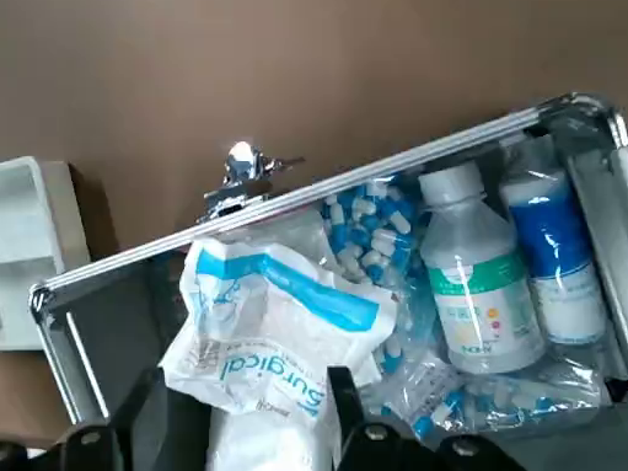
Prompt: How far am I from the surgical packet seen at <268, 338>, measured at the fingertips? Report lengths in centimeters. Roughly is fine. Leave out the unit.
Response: 6

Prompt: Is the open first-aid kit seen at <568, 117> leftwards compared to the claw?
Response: nope

